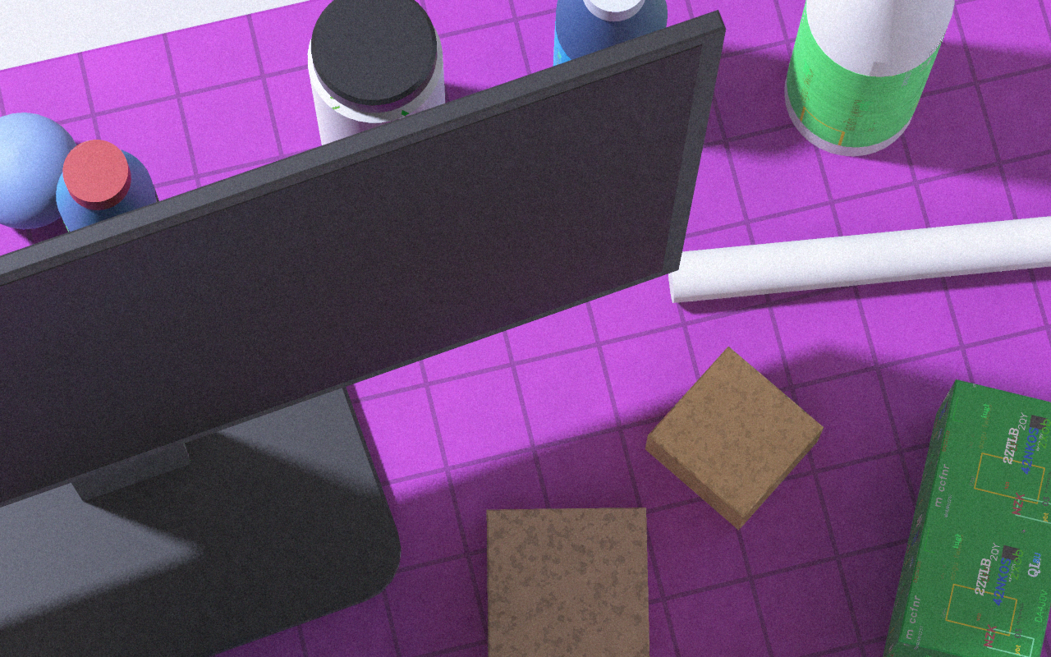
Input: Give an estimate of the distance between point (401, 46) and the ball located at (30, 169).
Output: 0.20 metres.
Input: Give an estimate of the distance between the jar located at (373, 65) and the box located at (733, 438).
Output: 0.25 metres.
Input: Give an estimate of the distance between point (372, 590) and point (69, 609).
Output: 0.14 metres.
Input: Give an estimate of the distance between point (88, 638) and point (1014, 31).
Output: 0.55 metres.
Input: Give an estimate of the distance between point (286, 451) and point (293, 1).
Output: 0.98 metres.
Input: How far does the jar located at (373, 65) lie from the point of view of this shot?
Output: 1.51 metres.
